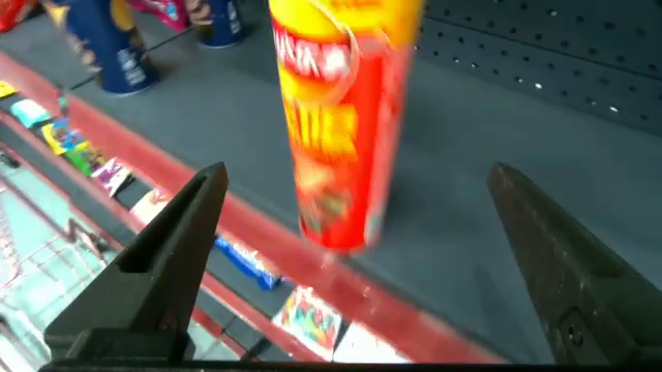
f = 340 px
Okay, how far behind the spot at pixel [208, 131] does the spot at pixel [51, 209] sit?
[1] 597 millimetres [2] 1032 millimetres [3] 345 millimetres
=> 2
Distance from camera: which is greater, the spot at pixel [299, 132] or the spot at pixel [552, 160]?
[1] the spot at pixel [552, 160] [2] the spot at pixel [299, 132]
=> 1
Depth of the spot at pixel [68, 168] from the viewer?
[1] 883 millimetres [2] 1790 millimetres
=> 1
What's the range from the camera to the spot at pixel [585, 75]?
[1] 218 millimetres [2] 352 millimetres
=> 2
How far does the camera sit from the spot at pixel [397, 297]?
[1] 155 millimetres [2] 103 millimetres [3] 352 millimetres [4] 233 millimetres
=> 4
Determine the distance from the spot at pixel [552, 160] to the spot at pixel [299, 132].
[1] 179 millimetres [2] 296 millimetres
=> 2
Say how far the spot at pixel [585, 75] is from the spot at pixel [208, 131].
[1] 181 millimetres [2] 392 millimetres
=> 2
